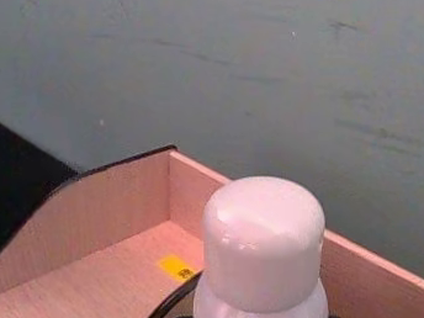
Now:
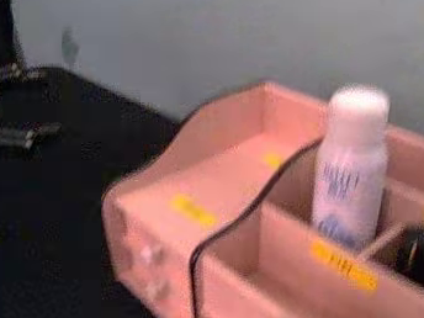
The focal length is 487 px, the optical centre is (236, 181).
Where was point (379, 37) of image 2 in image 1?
[332, 93]
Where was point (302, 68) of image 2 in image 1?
[232, 127]
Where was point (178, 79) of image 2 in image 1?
[88, 129]
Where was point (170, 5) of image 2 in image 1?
[77, 37]
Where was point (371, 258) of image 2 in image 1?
out of view
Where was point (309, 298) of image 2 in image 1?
out of view
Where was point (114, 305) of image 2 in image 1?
out of view
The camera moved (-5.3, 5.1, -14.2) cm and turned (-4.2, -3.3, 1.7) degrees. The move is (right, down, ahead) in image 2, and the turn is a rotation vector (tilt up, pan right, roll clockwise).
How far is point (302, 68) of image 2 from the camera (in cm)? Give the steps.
In image 1: (232, 127)
Lens distortion: small
Without the rotation = (232, 127) rotated by (4.2, 3.3, -1.7) degrees = (258, 90)
Disparity in x = 258 − 302 = -44 px
Pixels from centre = 258 − 236 = 22 px
Depth = (focal length × move right − pixels from centre × move ahead) / disparity = (487 × (-5.3) − 22 × (-14.2)) / (-44) = (-2581.1 − (-312.4)) / (-44) = -2268.7 / (-44) = 51.6 cm
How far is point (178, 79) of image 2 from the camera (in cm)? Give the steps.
In image 1: (88, 129)
Lens distortion: small
Without the rotation = (88, 129) rotated by (4.2, 3.3, -1.7) degrees = (115, 98)
Disparity in x = 115 − 178 = -63 px
Pixels from centre = 115 − 236 = -121 px
Depth = (focal length × move right − pixels from centre × move ahead) / disparity = (487 × (-5.3) − (-121) × (-14.2)) / (-63) = (-2581.1 − 1718.2) / (-63) = -4299.3 / (-63) = 68.2 cm
